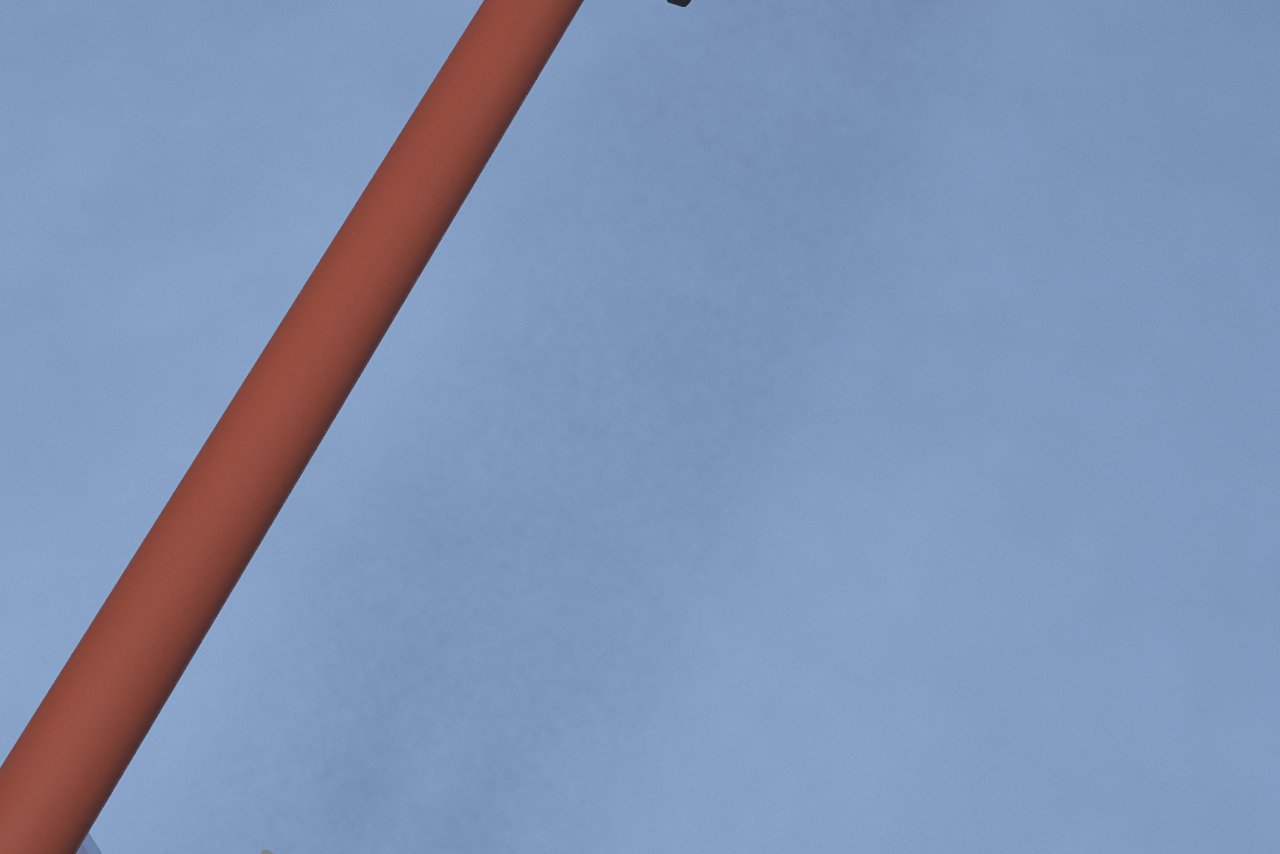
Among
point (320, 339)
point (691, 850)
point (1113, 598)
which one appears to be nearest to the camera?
point (320, 339)

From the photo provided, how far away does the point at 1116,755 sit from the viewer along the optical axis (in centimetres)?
41.8

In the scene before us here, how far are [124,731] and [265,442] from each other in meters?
0.043

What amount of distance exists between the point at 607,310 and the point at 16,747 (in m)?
0.267

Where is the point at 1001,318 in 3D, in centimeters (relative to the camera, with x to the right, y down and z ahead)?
(9.5, -2.8, 47.5)

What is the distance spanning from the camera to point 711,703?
424 mm

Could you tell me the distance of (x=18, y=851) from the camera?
22.1 cm

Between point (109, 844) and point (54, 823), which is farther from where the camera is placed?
point (109, 844)

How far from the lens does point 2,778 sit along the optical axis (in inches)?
8.91

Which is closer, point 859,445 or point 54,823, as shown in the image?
point 54,823

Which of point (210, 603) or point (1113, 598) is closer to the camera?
point (210, 603)

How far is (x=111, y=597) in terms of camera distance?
0.239 meters

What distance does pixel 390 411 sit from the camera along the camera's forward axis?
463mm

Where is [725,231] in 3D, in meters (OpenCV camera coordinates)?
(0.023, -0.053, 0.489)

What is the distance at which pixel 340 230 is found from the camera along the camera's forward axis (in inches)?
10.57

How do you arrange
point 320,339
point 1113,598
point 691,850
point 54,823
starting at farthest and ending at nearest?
point 1113,598 → point 691,850 → point 320,339 → point 54,823

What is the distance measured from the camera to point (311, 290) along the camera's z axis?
261 mm

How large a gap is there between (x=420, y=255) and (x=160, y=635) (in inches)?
2.71

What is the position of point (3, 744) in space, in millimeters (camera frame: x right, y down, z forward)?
(-148, 74, 420)

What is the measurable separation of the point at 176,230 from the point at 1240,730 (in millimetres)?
301

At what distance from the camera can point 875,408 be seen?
1.517 ft

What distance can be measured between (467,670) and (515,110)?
181mm
